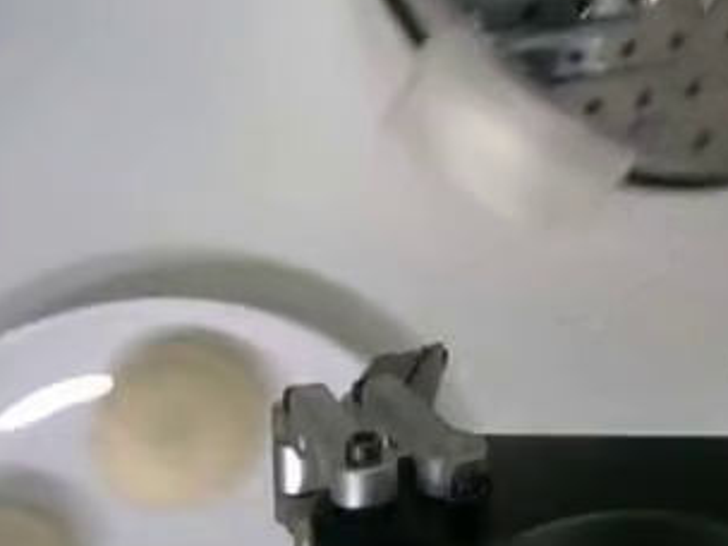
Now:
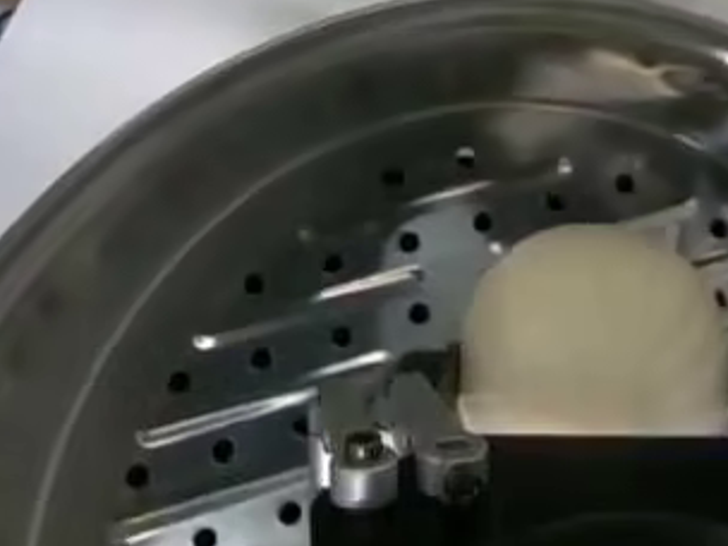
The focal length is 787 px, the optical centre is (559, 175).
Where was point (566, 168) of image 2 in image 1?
out of view
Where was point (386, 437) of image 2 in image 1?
on the gripper
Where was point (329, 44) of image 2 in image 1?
out of view
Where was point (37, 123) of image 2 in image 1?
out of view
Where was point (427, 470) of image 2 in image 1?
on the gripper
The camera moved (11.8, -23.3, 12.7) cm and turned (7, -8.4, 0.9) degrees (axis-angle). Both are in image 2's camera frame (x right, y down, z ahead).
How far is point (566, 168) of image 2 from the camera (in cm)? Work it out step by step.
Same point in image 1: out of view, so can't triangulate
Depth by eye ~ 26.8 cm
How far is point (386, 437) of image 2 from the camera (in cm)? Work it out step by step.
Same point in image 1: it moves with the camera, so can't triangulate
Depth by eye ~ 15.7 cm
